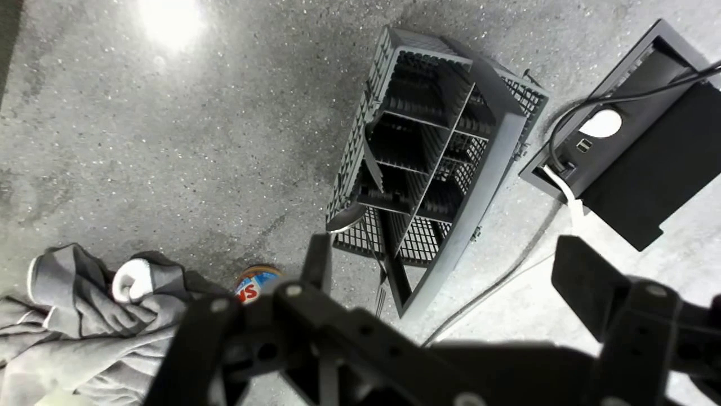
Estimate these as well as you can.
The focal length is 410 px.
> Checking: how far is the point at [426, 213] from the point at [63, 322]? In m, please.
0.515
> What's the camera depth reading for the point at [502, 83]? In m, please.
0.310
> How far does the point at [502, 83] sit from the point at [631, 360]? In m, please.
0.263
> Tell me the distance from the viewpoint to the point at [207, 203]. In m, please.
0.539
> Please report the distance between the lens and the point at [426, 213]. In m, please.
0.427
> From where this photo was taken, how far away is the point at [631, 360]? In m, please.
0.082
